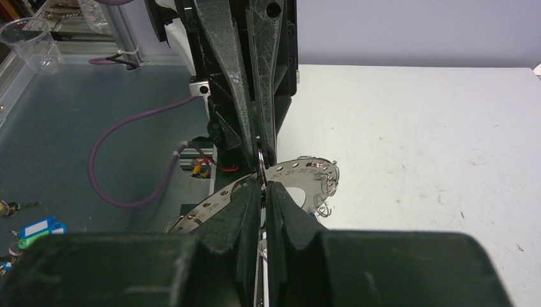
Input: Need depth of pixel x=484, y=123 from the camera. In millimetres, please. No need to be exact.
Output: The camera is separated from pixel x=484, y=123 by 596 mm.
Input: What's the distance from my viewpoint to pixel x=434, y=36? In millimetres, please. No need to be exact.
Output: The depth of pixel x=434, y=36 is 650 mm.
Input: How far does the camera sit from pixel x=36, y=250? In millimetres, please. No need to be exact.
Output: In this image, the depth of pixel x=36, y=250 is roughly 33 mm.
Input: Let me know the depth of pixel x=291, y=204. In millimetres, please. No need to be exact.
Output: Looking through the camera, pixel x=291, y=204 is about 106 mm away.
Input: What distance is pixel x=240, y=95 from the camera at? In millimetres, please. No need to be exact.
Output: The estimated depth of pixel x=240, y=95 from the camera is 137 mm.
